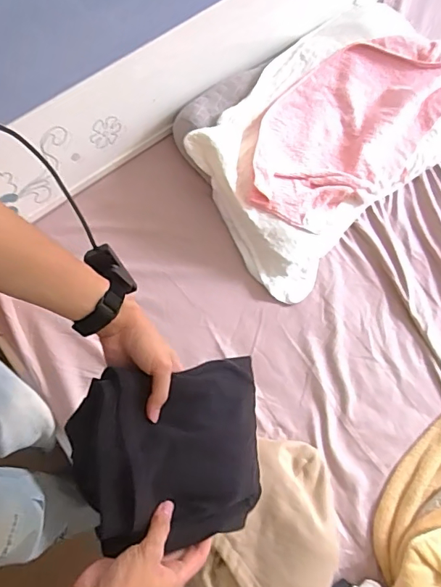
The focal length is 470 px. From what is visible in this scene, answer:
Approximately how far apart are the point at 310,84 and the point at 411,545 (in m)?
0.884

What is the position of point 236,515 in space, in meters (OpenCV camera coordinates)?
(0.018, 0.266, 0.590)

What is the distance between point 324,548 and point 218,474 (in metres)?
0.307

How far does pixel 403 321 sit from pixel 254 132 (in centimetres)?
49.1

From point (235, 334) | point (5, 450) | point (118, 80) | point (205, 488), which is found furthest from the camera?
point (235, 334)

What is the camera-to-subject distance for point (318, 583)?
732 millimetres

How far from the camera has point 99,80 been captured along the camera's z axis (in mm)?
814

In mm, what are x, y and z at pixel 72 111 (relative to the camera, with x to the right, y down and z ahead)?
(-265, -328, 823)

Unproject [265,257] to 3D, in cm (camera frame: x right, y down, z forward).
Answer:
(9.0, -7.5, 95.9)

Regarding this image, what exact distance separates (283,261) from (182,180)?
0.289m

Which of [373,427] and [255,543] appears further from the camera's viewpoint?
[373,427]

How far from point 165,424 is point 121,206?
0.584 metres

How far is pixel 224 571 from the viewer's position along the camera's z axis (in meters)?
0.766

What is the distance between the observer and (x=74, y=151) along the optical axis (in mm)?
892

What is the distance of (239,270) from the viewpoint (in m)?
0.992

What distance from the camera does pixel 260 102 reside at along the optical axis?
0.970m

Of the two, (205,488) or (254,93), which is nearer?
(205,488)

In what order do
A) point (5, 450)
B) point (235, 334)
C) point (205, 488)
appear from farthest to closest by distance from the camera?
1. point (235, 334)
2. point (5, 450)
3. point (205, 488)

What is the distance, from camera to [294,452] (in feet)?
2.756

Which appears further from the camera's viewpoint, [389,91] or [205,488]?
[389,91]

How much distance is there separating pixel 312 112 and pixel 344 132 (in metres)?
0.080

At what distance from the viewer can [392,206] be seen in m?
1.042

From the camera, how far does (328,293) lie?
98.3 cm
